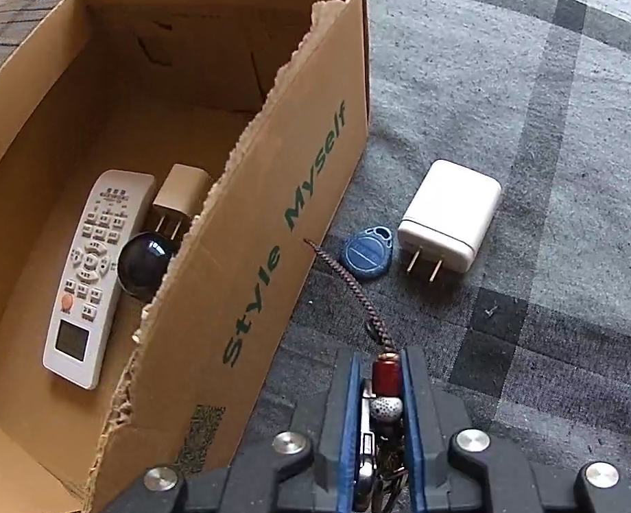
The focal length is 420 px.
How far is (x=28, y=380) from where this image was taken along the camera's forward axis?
234 millimetres

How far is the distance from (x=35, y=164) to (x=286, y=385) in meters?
0.230

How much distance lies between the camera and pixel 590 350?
184 millimetres

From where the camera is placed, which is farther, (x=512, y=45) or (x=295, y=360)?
(x=512, y=45)

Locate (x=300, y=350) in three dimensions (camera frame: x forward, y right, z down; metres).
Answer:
(0.216, -0.009, 0.049)

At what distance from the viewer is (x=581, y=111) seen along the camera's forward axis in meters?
0.236

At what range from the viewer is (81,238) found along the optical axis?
23.9 centimetres

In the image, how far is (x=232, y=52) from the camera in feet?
0.754

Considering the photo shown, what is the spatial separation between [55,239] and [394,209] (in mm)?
240

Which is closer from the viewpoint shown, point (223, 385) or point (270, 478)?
point (270, 478)

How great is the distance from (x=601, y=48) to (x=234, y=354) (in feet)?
1.141

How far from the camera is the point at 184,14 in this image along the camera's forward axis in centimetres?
21.2

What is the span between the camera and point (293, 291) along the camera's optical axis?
0.694 ft

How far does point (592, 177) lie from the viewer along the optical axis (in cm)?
21.8

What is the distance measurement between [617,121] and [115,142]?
371mm

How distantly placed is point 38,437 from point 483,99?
0.376m

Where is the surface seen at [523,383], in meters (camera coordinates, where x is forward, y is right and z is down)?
(0.186, 0.102, 0.065)

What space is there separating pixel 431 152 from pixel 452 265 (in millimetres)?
76

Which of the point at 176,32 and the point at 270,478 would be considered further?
the point at 176,32

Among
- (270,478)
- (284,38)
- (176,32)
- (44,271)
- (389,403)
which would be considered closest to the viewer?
(270,478)

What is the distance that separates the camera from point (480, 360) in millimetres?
195

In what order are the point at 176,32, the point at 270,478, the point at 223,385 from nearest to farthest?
1. the point at 270,478
2. the point at 223,385
3. the point at 176,32

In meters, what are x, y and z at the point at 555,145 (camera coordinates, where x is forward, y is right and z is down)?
(0.231, 0.151, -0.072)
